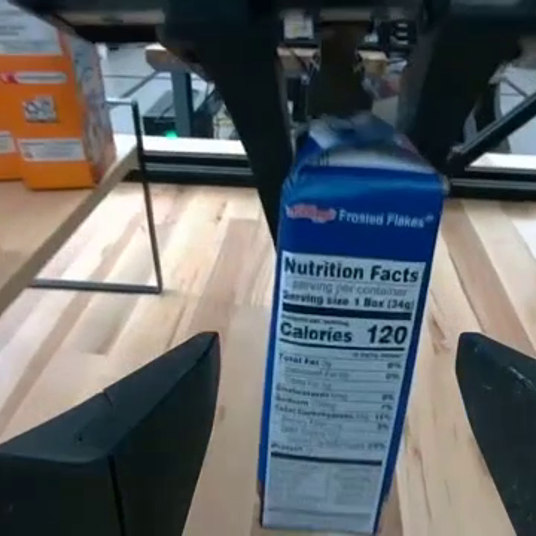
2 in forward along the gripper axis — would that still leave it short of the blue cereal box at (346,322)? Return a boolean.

False

